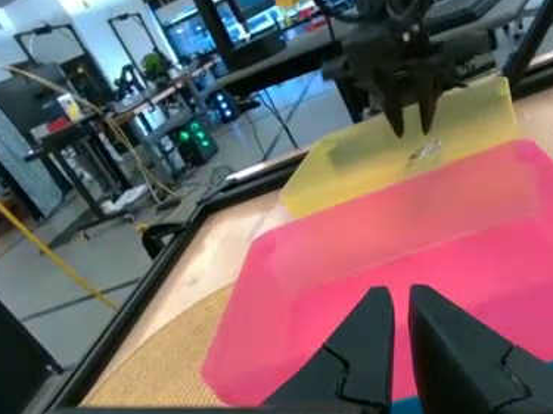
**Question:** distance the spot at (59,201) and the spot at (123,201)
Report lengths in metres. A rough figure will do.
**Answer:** about 1.2 m

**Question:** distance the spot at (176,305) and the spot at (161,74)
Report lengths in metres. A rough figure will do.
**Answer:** about 4.6 m

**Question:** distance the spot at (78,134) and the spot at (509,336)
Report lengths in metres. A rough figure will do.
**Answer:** about 4.2 m

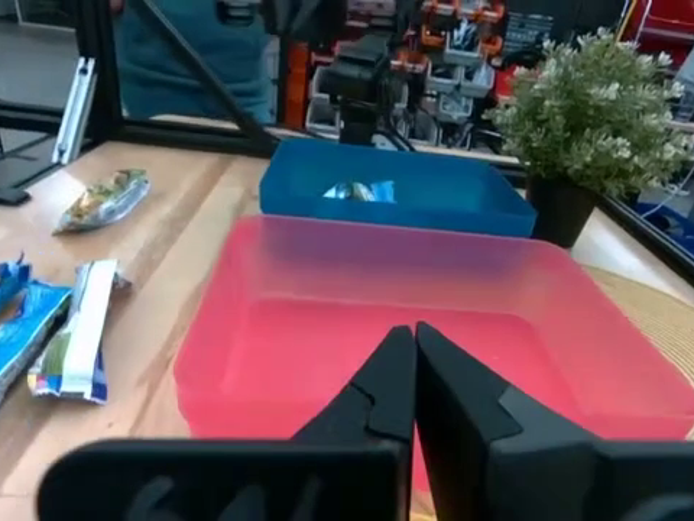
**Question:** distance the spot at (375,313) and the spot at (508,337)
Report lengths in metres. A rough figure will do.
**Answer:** about 0.1 m

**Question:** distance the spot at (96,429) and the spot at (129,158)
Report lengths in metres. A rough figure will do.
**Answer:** about 0.5 m

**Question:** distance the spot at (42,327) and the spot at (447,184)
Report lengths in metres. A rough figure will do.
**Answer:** about 0.4 m

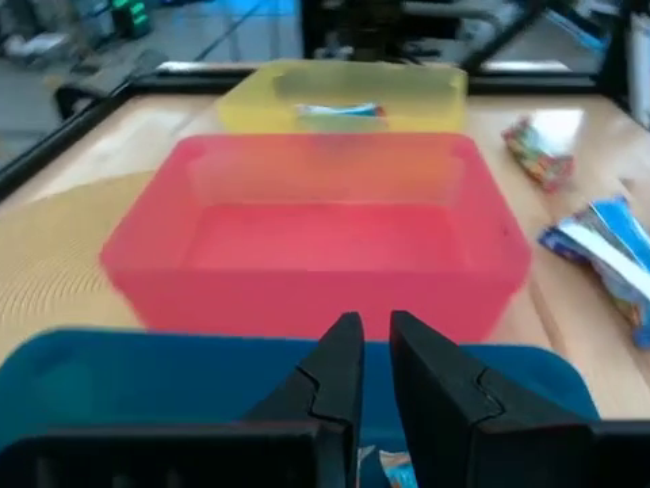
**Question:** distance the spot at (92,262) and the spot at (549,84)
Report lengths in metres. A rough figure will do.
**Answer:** about 0.6 m

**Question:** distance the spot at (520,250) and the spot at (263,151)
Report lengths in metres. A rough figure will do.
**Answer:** about 0.2 m

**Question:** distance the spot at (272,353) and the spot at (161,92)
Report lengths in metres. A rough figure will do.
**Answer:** about 0.6 m

